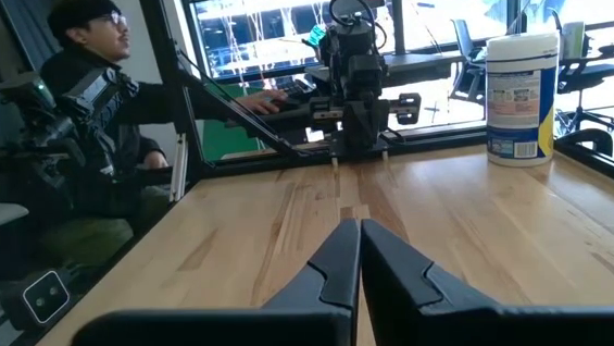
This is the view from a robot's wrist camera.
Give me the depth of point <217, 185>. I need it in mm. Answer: 737 millimeters
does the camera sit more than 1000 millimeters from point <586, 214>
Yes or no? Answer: no
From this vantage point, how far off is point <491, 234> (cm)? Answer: 41.5 centimeters
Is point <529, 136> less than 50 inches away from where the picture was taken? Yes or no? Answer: yes
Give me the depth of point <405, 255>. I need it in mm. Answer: 77 millimeters
